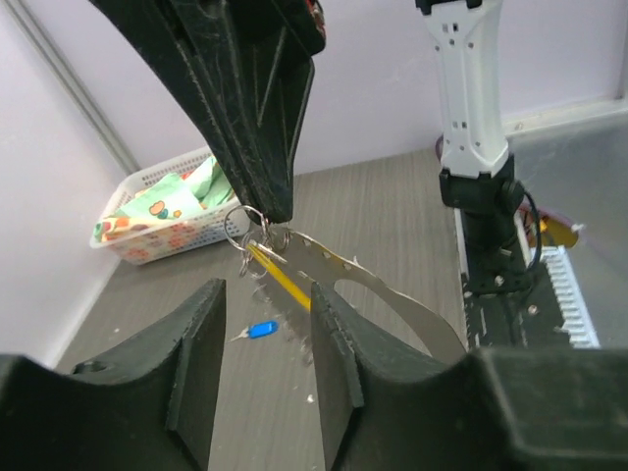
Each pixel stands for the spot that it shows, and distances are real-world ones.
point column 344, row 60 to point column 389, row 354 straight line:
78.5 centimetres
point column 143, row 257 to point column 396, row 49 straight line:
62.9 centimetres
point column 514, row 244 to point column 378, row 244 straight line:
19.6 centimetres
